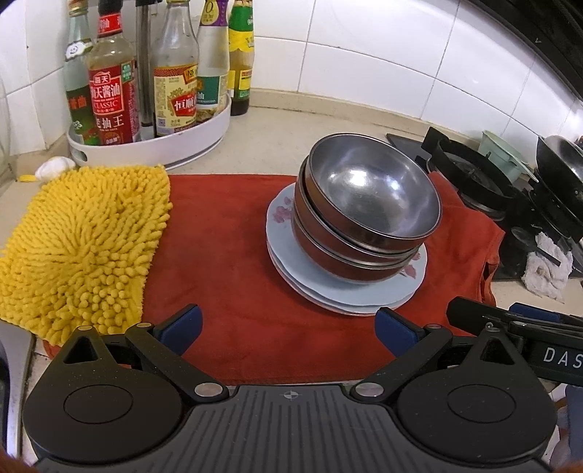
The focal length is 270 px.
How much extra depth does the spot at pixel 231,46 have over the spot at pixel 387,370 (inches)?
approx. 12.2 inches
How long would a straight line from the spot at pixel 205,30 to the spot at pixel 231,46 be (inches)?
approx. 5.1 inches
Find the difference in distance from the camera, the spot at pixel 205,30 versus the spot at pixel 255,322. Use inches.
approx. 1.6 inches
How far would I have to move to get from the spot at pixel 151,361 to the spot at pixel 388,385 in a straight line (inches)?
approx. 2.7 inches
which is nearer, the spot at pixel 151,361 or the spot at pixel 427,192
the spot at pixel 151,361
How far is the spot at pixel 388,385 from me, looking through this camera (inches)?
approx. 2.4 inches
